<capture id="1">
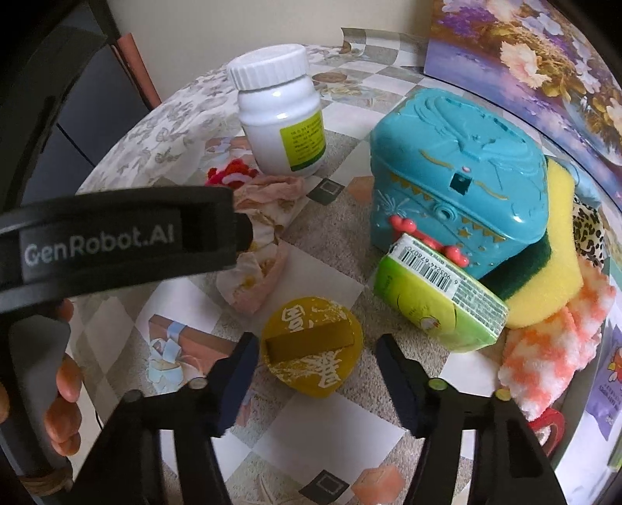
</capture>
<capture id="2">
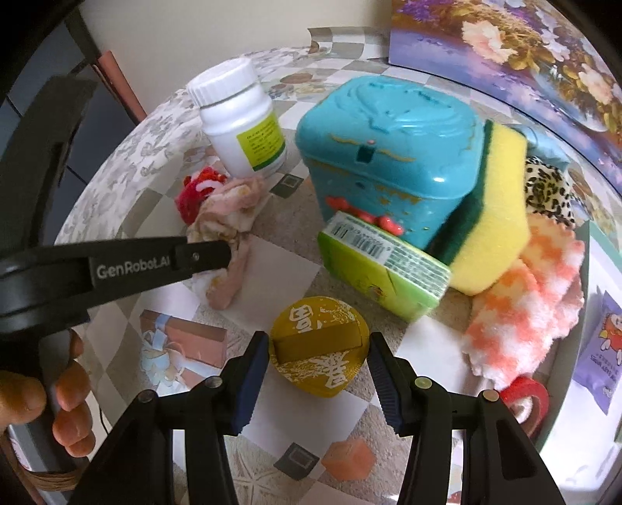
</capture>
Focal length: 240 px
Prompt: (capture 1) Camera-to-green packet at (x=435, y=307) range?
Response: 9.3 centimetres

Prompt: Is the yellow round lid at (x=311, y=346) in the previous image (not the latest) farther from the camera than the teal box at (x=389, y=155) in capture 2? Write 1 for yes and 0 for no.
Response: 1

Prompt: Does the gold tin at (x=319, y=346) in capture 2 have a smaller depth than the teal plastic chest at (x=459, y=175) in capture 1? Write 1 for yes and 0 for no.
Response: 0

